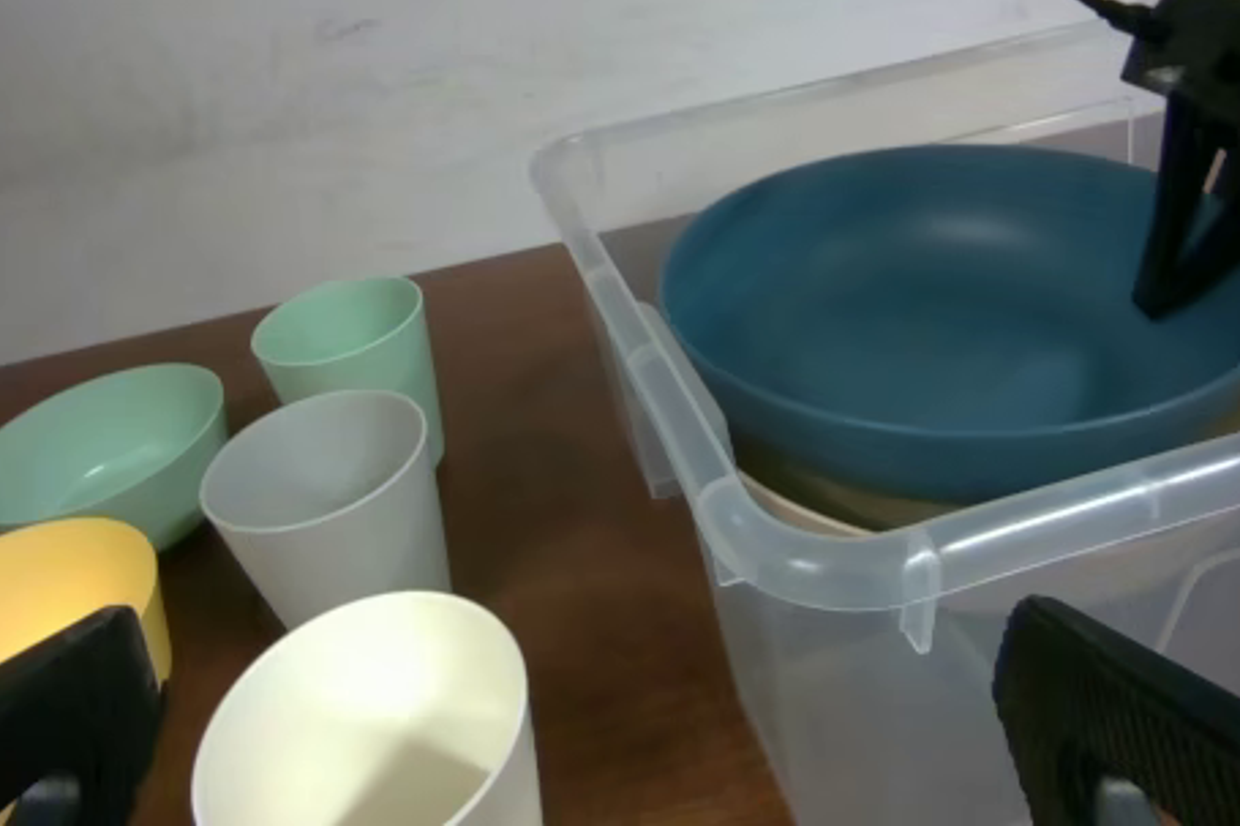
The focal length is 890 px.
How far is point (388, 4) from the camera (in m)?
0.549
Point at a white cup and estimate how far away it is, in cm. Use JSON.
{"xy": [320, 486], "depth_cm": 33.2}
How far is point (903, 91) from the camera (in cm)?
39.4
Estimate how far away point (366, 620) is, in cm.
24.2
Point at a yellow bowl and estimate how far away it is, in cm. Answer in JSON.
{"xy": [42, 576], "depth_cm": 34.0}
